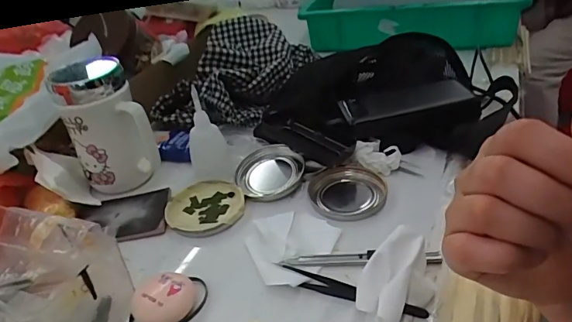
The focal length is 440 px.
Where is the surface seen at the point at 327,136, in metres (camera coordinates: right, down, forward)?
(0.048, -0.028, 0.510)

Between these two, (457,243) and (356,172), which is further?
(356,172)

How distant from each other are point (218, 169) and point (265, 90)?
0.523ft

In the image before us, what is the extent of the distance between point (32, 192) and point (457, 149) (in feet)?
1.520

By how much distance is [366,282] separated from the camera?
0.325 meters

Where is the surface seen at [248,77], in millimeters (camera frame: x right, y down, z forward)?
(-50, -111, 589)

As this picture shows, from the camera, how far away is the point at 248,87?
59.5 cm

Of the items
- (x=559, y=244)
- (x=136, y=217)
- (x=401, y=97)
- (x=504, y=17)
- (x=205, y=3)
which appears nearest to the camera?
(x=559, y=244)

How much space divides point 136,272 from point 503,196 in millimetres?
330

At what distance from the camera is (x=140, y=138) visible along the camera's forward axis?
0.466 meters

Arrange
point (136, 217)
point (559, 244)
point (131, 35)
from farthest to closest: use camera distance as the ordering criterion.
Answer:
point (131, 35) → point (136, 217) → point (559, 244)

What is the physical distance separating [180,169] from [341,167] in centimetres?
19.8

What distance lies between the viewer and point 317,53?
2.630 ft

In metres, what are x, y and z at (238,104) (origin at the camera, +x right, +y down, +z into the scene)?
(-0.064, -0.076, 0.597)

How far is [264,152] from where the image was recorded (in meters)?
0.511

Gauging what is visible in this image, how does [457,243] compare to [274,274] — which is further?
[274,274]

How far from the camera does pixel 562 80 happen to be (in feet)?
4.792

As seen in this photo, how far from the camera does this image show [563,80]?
146.2 cm

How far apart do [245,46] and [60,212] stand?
0.388m

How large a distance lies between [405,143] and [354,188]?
0.268ft

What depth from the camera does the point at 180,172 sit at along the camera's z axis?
539 mm

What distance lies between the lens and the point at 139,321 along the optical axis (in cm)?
34.0

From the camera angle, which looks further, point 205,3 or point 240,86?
point 205,3
